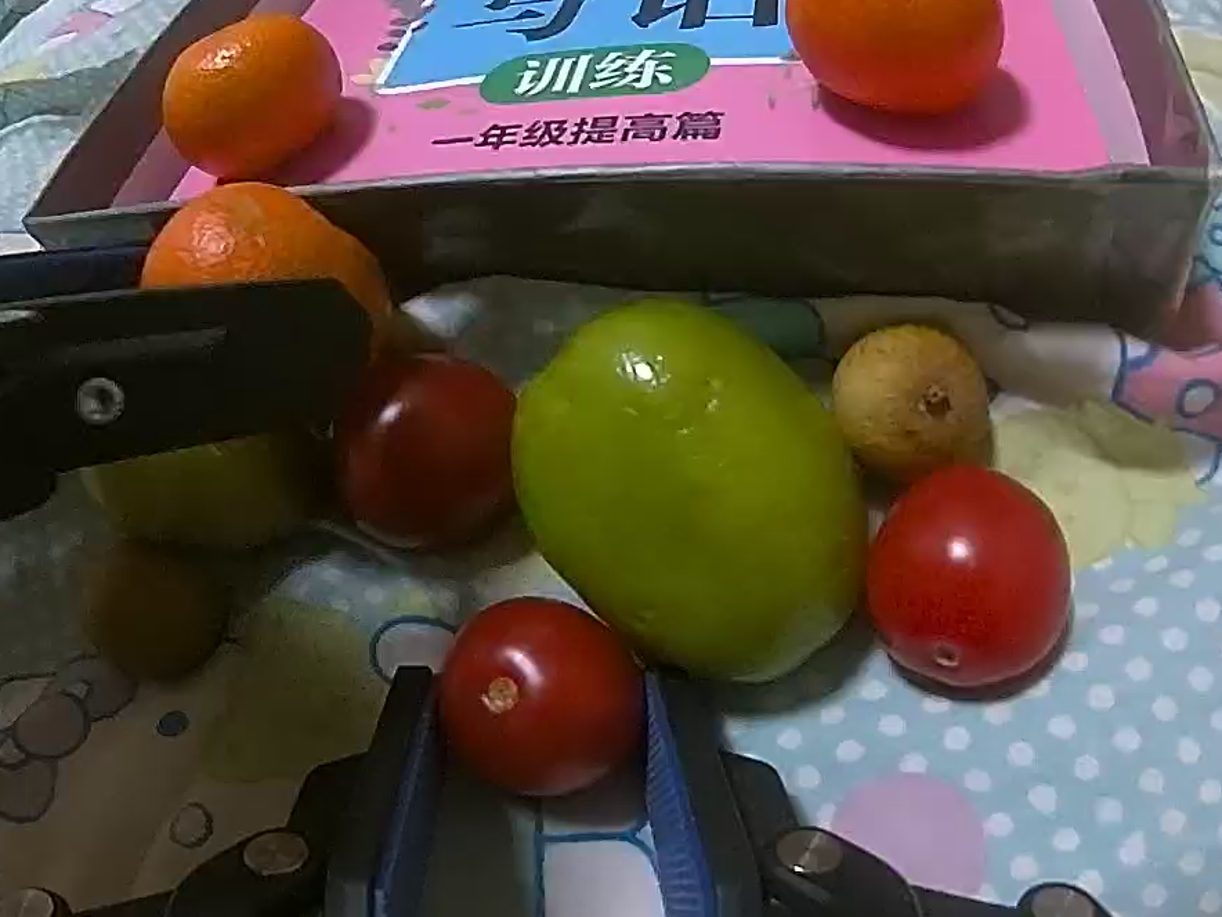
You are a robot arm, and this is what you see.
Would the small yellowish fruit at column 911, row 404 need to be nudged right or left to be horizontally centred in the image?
Left
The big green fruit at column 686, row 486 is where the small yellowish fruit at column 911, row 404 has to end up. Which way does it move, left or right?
Left
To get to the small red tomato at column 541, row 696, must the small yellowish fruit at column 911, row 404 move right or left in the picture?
Left
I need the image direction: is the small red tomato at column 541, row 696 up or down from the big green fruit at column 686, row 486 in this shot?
Down
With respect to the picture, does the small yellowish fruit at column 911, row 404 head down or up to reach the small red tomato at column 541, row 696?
Down
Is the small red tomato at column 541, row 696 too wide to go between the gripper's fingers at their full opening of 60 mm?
No
